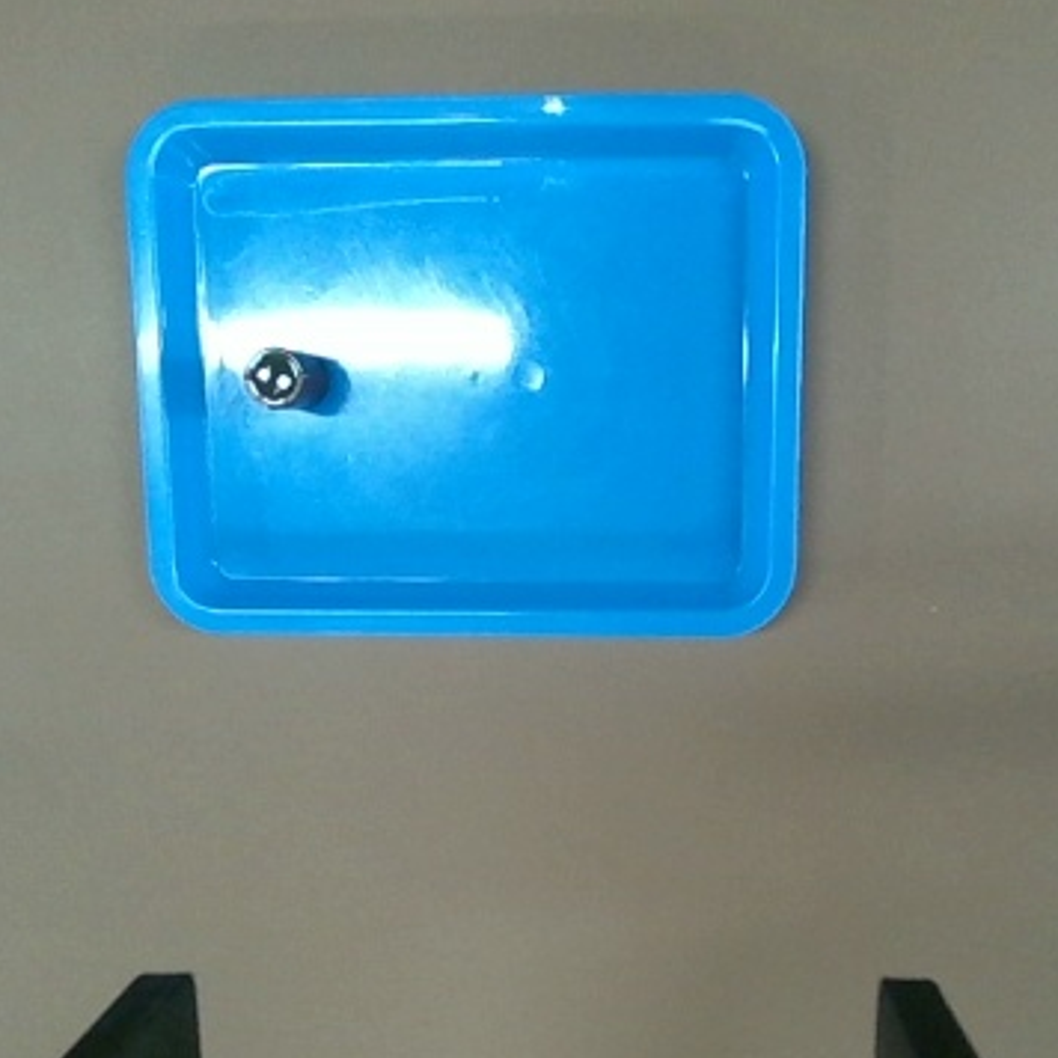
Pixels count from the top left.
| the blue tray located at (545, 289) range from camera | 23.3 in |
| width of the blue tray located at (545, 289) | 13.1 in |
